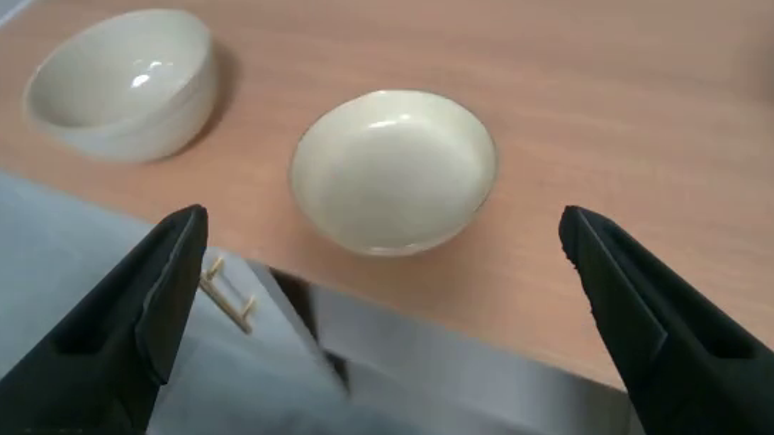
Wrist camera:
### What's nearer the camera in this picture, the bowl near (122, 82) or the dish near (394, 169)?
the dish

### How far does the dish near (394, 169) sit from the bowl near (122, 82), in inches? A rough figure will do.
10 inches

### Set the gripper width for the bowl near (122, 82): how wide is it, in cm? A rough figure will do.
14 centimeters

